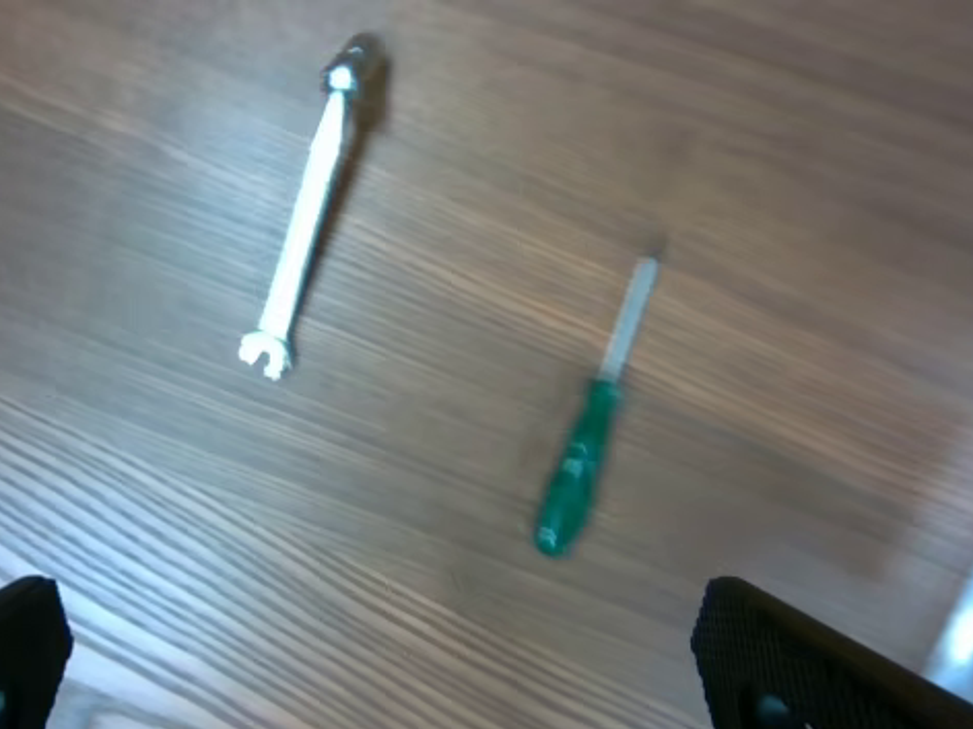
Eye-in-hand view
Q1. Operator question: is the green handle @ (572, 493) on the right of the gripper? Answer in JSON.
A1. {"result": true}

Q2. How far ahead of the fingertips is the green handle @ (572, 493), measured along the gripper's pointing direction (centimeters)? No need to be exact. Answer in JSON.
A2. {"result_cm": 14}

